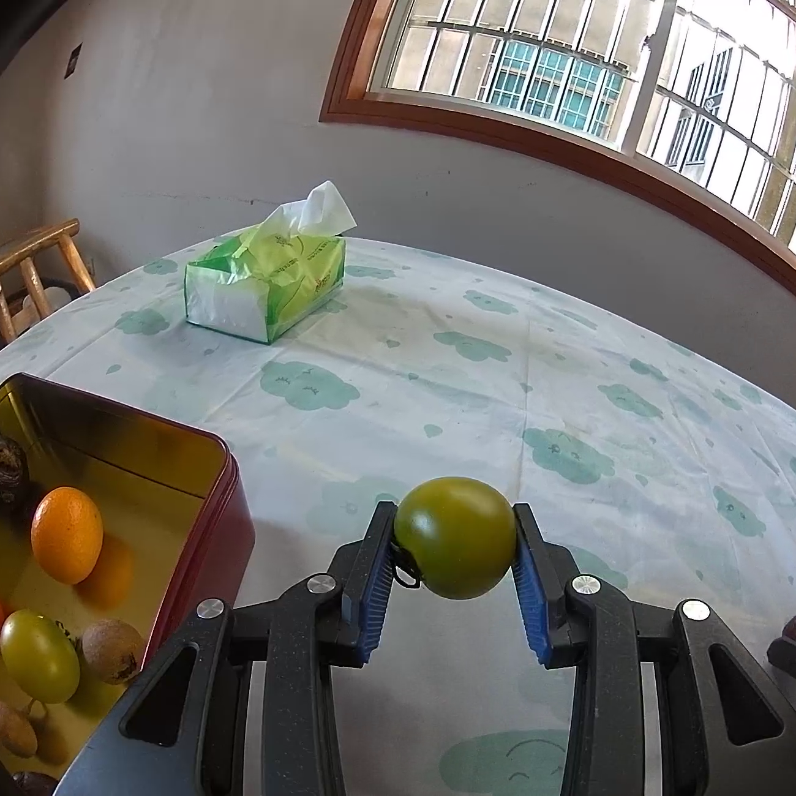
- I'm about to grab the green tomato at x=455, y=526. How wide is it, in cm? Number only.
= 3.1
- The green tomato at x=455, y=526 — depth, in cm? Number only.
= 9.6
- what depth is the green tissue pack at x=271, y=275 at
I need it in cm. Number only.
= 23.9
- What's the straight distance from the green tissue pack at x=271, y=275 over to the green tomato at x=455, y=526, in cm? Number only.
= 23.5
